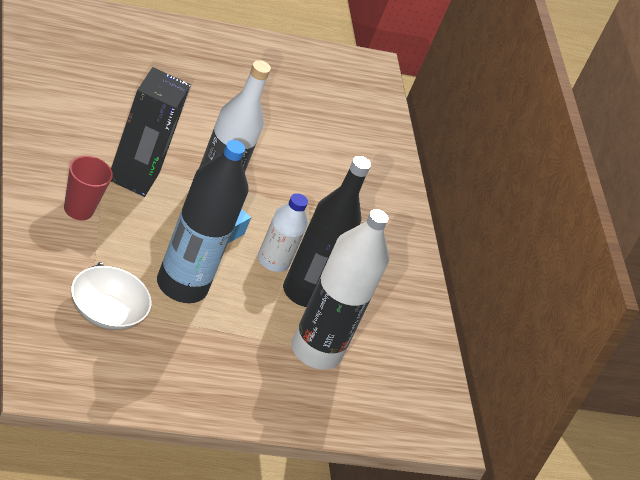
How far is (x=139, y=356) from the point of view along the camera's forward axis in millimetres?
3120

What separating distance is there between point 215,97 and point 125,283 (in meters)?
0.56

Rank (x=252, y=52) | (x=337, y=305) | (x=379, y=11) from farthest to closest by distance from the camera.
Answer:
1. (x=379, y=11)
2. (x=252, y=52)
3. (x=337, y=305)

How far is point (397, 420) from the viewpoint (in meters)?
3.20

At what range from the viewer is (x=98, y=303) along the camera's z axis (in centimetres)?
316.7

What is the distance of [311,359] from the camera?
3.21 meters

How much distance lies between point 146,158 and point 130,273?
23.7 cm

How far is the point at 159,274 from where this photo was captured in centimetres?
324.0

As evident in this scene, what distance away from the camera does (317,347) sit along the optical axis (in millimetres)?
3192

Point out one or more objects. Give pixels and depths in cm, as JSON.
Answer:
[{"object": "box", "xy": [149, 131], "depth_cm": 329.3}, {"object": "bottle", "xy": [204, 226], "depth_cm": 311.8}]

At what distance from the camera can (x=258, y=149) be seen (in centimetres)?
356.7

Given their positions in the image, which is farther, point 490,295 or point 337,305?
point 490,295

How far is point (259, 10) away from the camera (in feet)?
17.04

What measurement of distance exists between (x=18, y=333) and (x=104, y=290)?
0.580 ft

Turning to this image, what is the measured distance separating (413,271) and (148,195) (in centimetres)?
48.0

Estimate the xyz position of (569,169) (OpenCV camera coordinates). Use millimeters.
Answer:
(401, -113, 3197)

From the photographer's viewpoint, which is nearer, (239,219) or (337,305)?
(337,305)

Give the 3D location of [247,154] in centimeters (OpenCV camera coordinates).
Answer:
(-12.2, -14.3, 333.3)
